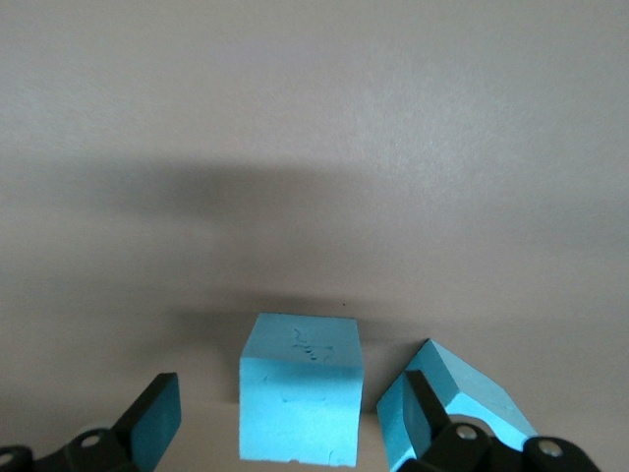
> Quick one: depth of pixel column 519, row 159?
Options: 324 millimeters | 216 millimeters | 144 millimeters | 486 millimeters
216 millimeters
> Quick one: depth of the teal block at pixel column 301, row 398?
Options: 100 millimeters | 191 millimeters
191 millimeters
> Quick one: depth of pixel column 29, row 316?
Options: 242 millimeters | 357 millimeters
242 millimeters
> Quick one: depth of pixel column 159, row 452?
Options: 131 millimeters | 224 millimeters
131 millimeters
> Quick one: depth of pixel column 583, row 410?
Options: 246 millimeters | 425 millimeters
246 millimeters
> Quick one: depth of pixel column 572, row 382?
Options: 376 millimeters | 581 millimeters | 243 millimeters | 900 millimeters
243 millimeters
